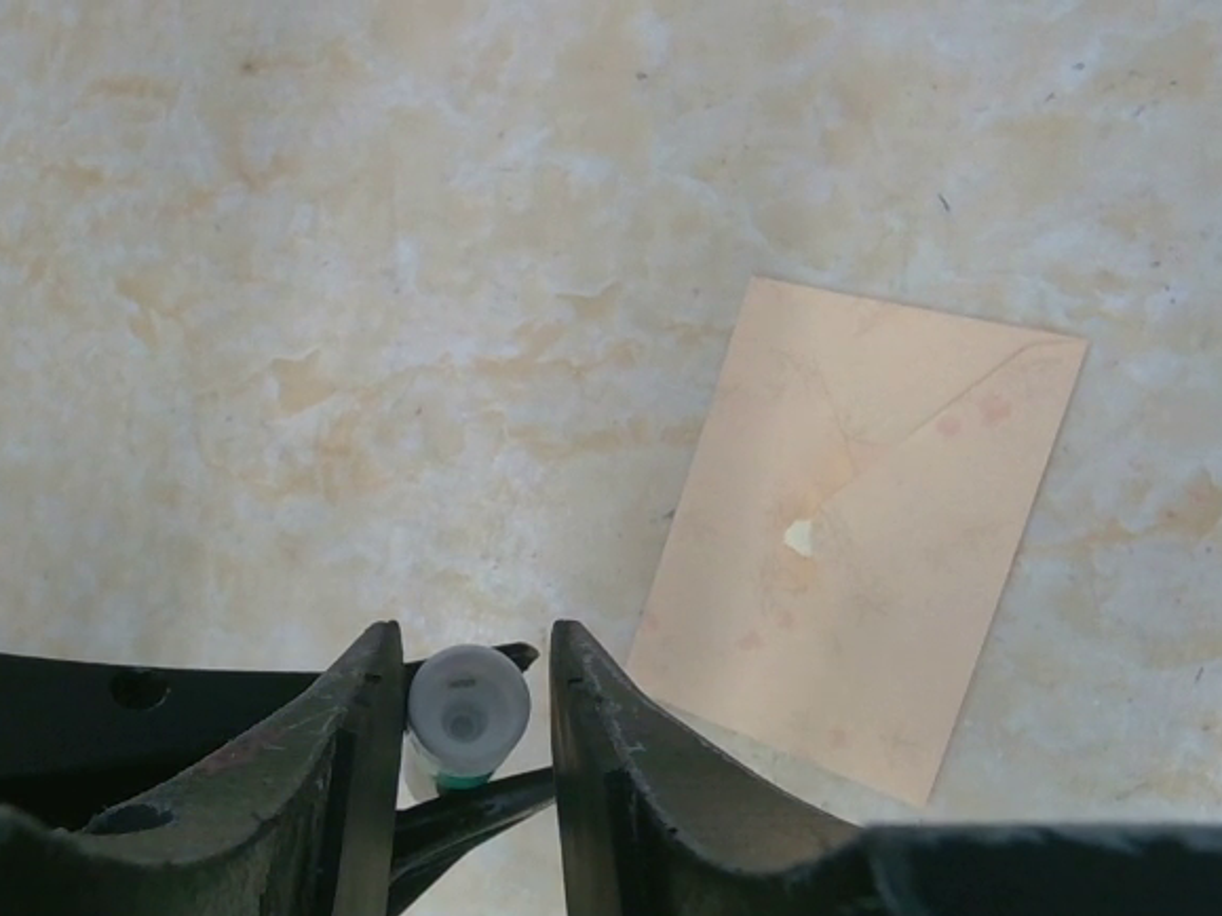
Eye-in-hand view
the envelope located at 889,406 distance from viewpoint	12.4 inches
the white cap located at 465,697_width	0.8 inches
the envelope located at 889,406 aperture needed	4.3 inches
